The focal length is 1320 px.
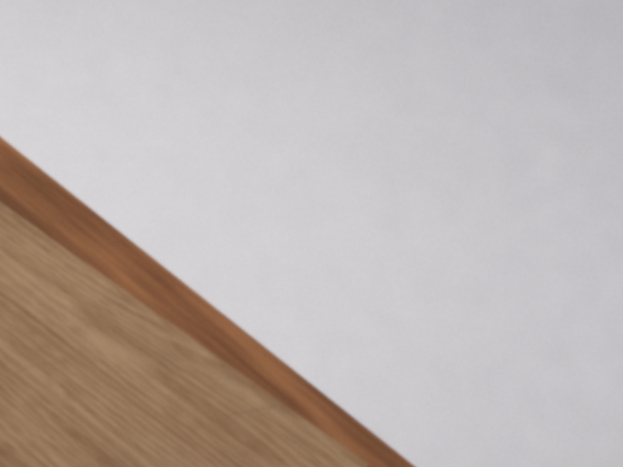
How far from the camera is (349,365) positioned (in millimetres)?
1863

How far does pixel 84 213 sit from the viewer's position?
641mm

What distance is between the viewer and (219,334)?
0.585 meters

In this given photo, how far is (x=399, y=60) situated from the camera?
260.9 cm

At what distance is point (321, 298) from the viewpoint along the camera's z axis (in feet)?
6.474

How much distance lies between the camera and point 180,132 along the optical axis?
89.89 inches

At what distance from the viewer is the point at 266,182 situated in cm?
219.9

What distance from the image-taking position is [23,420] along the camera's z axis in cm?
52.3

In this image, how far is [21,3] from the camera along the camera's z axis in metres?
2.577
